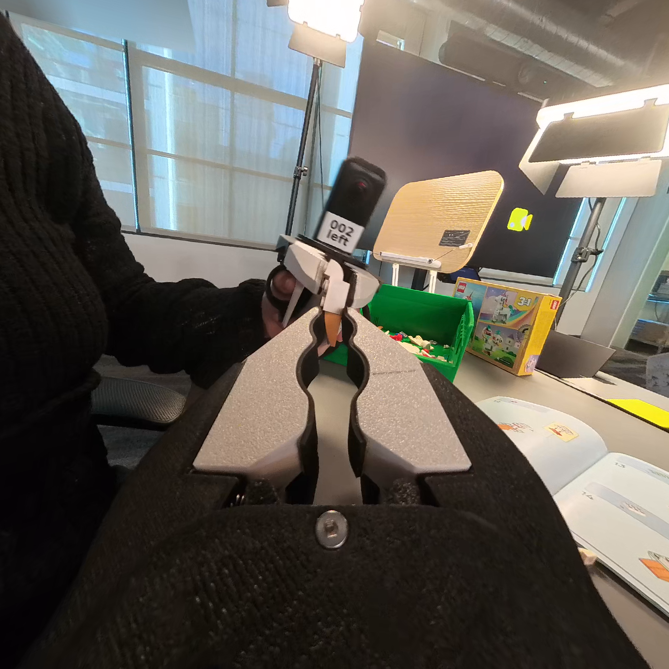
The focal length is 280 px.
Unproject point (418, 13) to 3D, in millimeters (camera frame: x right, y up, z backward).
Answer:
(751, 2862, -2504)

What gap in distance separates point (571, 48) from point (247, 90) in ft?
9.029

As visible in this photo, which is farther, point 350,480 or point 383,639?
point 350,480

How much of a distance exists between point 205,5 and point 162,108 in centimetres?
82.9

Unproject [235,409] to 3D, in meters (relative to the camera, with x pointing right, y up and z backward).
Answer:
(-0.028, -0.021, -0.078)

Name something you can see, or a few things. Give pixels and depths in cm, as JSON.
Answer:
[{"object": "green bin", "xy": [448, 325], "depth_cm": 58.7}, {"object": "assembly", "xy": [332, 318], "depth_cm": 13.8}, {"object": "yellow lego box", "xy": [507, 325], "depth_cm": 50.1}, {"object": "open instruction booklet", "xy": [579, 470], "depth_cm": 26.2}]

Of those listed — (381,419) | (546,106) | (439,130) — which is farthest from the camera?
(439,130)

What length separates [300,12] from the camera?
2.698ft

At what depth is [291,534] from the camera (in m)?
0.049

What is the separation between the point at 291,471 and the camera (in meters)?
0.072

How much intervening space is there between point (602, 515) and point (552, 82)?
7.277ft

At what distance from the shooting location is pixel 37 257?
18.4cm

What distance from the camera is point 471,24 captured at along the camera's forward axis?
85.63 inches

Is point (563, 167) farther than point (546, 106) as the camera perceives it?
Yes

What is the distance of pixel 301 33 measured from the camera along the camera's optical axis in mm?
845

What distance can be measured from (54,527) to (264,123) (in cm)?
317.5

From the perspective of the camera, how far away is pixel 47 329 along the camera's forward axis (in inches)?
7.22

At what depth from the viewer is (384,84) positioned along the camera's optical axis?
55.80 inches
